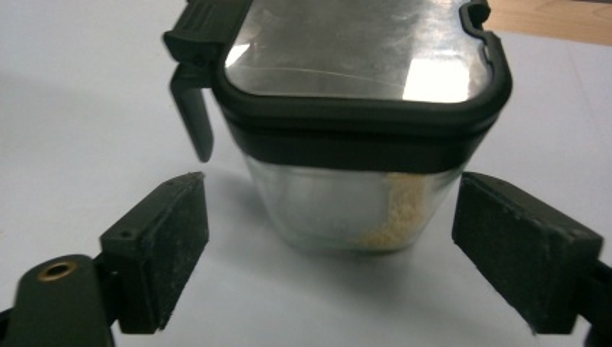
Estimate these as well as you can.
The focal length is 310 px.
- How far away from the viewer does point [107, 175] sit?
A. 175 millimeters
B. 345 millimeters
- A.
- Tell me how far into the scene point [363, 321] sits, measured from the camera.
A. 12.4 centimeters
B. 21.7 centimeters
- A.
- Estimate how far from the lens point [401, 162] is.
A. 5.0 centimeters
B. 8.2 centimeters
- B.
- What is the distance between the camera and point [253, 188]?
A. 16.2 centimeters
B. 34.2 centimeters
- A.
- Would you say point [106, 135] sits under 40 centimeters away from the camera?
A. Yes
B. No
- A.
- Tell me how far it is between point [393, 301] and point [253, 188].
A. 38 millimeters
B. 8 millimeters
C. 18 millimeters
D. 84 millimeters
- D.
